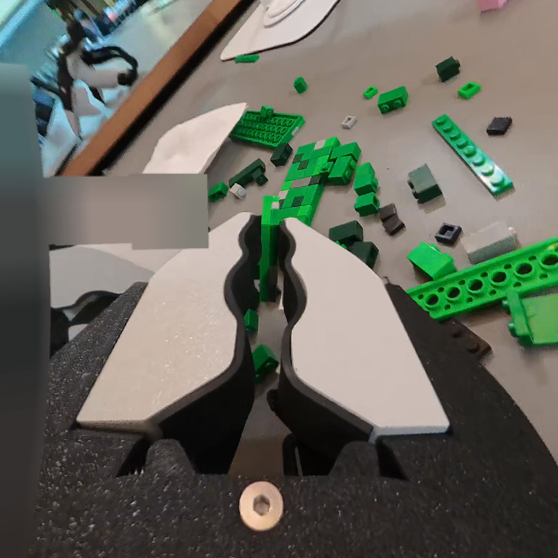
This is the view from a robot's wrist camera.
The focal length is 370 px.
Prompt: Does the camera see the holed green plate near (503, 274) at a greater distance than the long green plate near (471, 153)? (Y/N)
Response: N.

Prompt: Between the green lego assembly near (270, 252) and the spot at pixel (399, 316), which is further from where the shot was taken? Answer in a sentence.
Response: The green lego assembly near (270, 252) sits farther back.

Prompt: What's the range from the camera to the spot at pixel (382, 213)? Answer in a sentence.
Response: It's about 18.7 centimetres away.

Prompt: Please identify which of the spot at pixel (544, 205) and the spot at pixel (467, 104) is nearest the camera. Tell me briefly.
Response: The spot at pixel (544, 205), by the look of it.

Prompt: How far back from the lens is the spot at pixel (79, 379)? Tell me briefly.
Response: Maybe 7.0 centimetres.

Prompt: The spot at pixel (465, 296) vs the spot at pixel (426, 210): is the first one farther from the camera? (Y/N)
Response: N.

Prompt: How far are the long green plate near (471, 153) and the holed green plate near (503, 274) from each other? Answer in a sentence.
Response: They're about 6.6 centimetres apart.

